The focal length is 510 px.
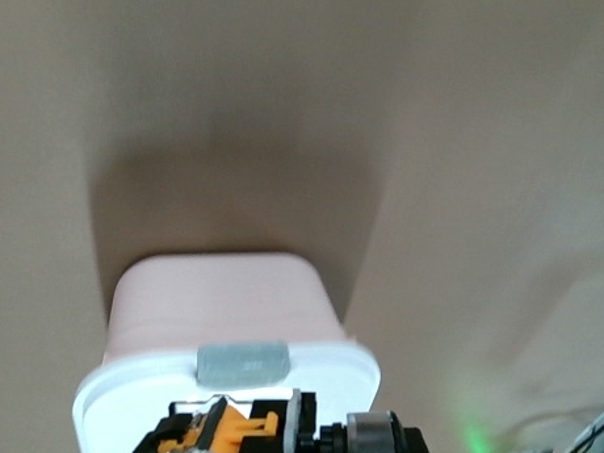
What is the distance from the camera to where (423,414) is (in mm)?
785

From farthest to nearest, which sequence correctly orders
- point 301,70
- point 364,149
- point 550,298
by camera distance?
point 550,298 > point 364,149 > point 301,70

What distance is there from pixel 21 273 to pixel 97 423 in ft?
0.562

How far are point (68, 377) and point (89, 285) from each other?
0.147 metres

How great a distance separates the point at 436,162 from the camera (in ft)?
1.537

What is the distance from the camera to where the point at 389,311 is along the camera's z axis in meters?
0.596

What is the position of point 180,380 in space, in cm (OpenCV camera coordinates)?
(-8.4, 10.7, 34.9)

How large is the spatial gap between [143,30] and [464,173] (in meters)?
0.304

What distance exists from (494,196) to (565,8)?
17.9 cm

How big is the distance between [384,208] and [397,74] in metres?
0.133

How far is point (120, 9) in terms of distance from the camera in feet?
1.108

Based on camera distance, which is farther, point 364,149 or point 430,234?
point 430,234

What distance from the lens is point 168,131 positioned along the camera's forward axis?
39.8cm

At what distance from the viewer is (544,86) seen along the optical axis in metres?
0.438

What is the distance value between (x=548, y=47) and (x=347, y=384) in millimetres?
316

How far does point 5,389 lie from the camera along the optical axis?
1.791ft

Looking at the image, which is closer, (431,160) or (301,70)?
(301,70)

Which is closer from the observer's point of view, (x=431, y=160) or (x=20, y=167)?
(x=20, y=167)

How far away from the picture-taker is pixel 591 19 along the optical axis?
0.407 m

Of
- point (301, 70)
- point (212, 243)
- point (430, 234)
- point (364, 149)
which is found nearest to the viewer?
point (301, 70)

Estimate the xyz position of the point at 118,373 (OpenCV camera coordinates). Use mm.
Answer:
(-125, 100, 342)

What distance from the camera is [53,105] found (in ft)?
1.206

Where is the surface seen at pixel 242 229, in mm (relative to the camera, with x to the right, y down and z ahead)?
(-55, 3, 473)
